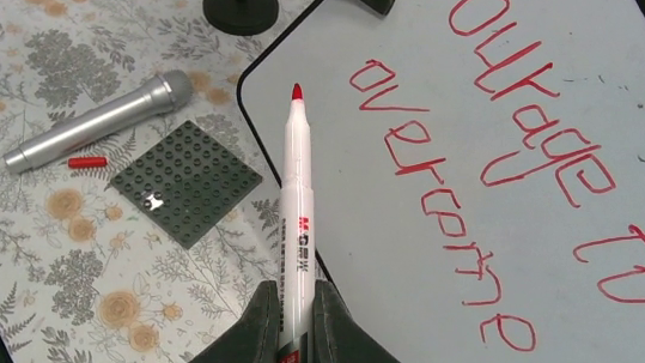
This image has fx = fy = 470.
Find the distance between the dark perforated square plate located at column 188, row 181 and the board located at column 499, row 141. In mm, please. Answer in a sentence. As the crow flies, the dark perforated square plate located at column 188, row 181 to the board located at column 499, row 141 is 366 mm.
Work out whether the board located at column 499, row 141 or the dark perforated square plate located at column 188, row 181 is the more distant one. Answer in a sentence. Between the board located at column 499, row 141 and the dark perforated square plate located at column 188, row 181, the more distant from the lens is the dark perforated square plate.
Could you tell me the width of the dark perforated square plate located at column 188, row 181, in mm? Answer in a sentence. The real-world width of the dark perforated square plate located at column 188, row 181 is close to 127 mm.
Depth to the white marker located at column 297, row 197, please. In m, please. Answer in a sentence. Along the camera's viewing axis, the white marker located at column 297, row 197 is 0.131 m out.
